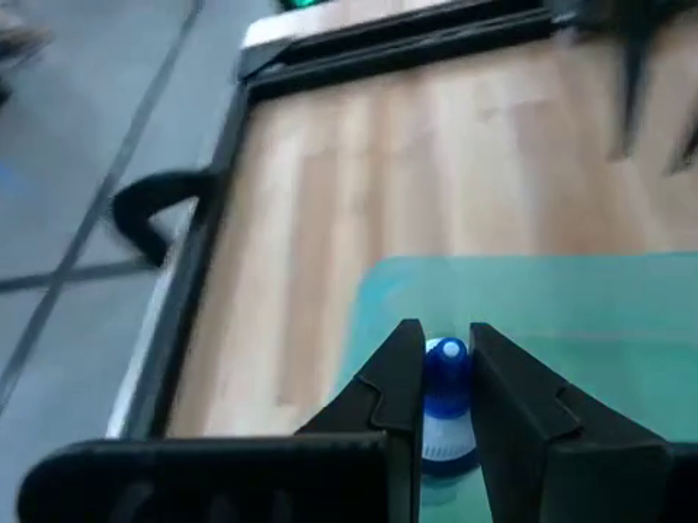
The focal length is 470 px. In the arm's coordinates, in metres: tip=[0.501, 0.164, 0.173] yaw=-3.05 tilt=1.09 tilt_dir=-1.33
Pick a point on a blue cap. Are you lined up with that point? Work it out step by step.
Blue cap: pixel (447, 361)
Where the gripper would land, going straight down: (525, 516)
Gap right in the picture ≈ 0.000 m
Gap up in the picture ≈ -0.009 m (measured in the arm's xy plane; from this camera angle, the point appears above the landing spot)
Picture right, in the arm's axes = (cos(yaw), sin(yaw)) = (cos(-3.05), sin(-3.05)) = (-0.996, -0.091)
Picture up, in the arm's axes = (-sin(yaw), cos(yaw)) = (0.091, -0.996)
Move = gap right × picture right + gap up × picture up = 0.000 × (-0.996, -0.091) + (-0.009) × (0.091, -0.996) = (-0.001, 0.009) m
Target = tip + move = (0.501, 0.164) + (-0.001, 0.009) = (0.500, 0.173) m
Distance to move = √((-0.001)² + 0.009²) = 0.009 m
Lined up (within 0.02 m)? 0.009 < 0.02, so yes
